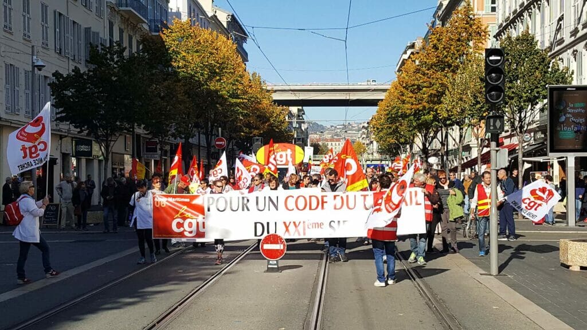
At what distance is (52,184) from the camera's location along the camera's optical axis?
121 feet

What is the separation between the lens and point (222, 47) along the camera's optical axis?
48.0m

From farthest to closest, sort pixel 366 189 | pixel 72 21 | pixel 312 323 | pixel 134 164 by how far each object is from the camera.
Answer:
pixel 72 21
pixel 134 164
pixel 366 189
pixel 312 323

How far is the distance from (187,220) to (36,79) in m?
21.8

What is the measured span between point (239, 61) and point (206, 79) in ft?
21.5

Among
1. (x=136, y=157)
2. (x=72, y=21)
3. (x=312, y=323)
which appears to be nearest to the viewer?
(x=312, y=323)

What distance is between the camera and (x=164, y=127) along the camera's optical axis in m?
41.2

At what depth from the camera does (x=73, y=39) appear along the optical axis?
133ft

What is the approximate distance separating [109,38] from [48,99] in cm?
1001

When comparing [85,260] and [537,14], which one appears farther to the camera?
[537,14]

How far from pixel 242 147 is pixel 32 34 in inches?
1659

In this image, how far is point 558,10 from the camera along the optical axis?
139ft

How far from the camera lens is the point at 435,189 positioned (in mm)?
16328

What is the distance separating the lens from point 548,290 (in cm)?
1153

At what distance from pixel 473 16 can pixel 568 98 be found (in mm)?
24030

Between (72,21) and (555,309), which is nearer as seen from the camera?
(555,309)

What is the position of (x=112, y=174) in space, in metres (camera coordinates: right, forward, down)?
(-9.44, 40.72, 0.49)

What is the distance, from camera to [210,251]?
17672mm

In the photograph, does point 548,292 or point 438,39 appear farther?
point 438,39

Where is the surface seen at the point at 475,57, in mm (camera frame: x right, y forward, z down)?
(9375, 40188, -5566)

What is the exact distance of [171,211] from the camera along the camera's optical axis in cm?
1524

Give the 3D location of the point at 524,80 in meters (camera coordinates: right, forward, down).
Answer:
(10.41, 35.12, -3.81)

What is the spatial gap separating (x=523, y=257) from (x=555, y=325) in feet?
24.7
